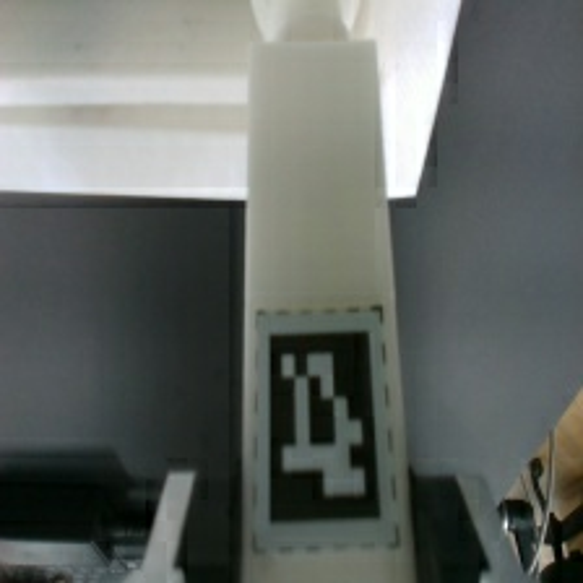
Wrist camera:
Measured from the camera, the closer of the spot at (490, 438) and the spot at (534, 360) is the spot at (534, 360).
The estimated distance from the spot at (534, 360) to the spot at (490, 438) is 7.5 cm.
The scene depth at the spot at (16, 321) is 26.3 cm.
From the lens, the spot at (113, 550) is about 43.4 cm away.
Of the two, the spot at (162, 339) and the spot at (425, 79), the farther is the spot at (162, 339).
The distance from the camera to the spot at (154, 399) is 31.5 cm.
